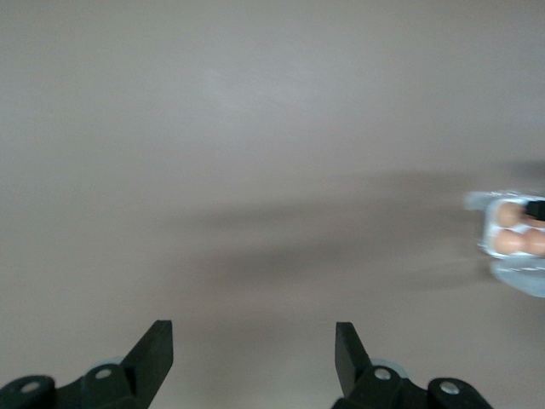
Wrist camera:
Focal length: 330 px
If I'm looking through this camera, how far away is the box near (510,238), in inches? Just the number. 20.5
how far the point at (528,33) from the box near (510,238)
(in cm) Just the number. 31.6
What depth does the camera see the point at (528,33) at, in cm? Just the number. 50.3
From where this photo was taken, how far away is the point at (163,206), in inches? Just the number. 21.2
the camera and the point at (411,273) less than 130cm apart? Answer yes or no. Yes.
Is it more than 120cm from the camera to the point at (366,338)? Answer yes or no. No.
